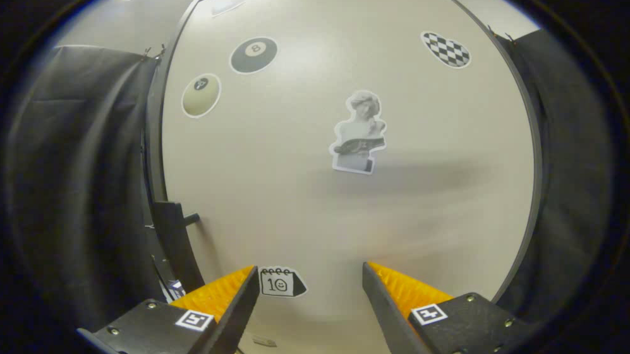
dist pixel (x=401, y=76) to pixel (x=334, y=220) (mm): 125
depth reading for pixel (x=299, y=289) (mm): 140
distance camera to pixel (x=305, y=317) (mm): 141
